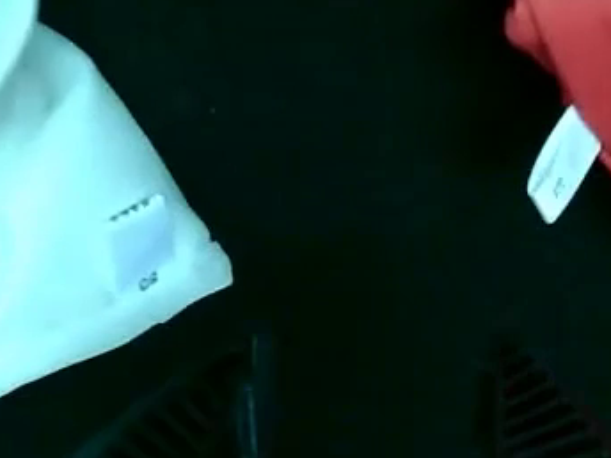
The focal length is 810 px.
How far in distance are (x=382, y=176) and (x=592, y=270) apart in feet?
0.19

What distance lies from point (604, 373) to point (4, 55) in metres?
0.17

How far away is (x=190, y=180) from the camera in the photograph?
17.1 cm

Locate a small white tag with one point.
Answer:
[562, 167]

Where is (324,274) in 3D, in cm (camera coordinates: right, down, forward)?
(0.4, 1.1, 18.9)

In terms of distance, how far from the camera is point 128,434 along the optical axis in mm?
104

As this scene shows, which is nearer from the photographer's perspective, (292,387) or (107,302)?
(107,302)

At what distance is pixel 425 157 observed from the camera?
0.17 m

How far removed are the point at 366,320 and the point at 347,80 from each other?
6.8 cm

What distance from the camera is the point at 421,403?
0.731ft

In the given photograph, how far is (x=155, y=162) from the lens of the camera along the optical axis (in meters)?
0.14

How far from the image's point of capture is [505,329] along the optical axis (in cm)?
20.3

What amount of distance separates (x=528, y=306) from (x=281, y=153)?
0.249ft

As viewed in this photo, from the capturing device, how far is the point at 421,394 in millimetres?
220

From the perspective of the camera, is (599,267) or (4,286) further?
(599,267)

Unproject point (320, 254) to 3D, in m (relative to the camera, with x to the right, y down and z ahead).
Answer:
(0.003, 0.006, 0.185)

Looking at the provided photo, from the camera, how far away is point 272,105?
6.29 inches

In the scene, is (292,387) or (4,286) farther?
(292,387)
